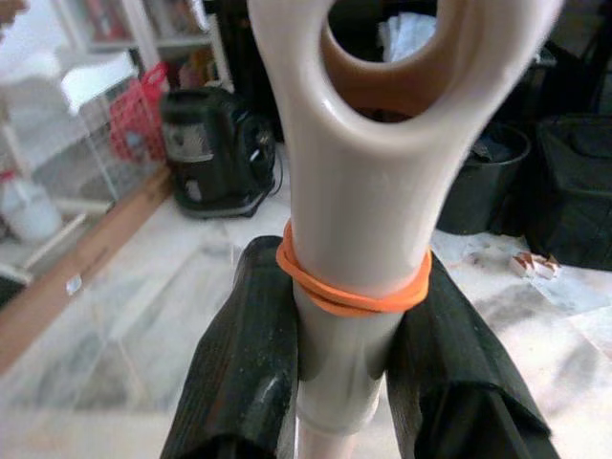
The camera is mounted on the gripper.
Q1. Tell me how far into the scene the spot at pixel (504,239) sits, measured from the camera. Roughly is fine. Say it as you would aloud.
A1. One thousand one hundred eighty millimetres.

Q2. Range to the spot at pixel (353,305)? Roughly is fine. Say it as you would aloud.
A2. Sixty millimetres.

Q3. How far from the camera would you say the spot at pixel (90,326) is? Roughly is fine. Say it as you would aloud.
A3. One thousand fifty-five millimetres.

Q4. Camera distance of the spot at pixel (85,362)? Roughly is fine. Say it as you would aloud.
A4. Nine hundred seventy millimetres.

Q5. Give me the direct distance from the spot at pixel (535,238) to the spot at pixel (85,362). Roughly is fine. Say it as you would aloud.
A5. One thousand two hundred thirty-six millimetres.

